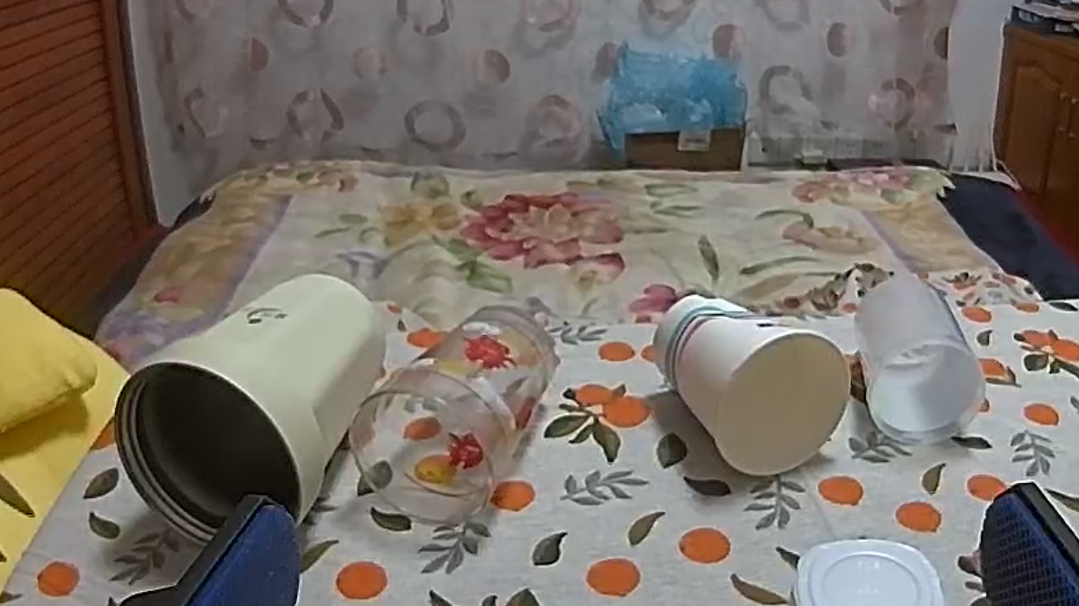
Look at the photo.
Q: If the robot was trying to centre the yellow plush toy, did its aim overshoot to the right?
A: yes
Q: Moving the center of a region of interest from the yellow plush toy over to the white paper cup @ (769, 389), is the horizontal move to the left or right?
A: right
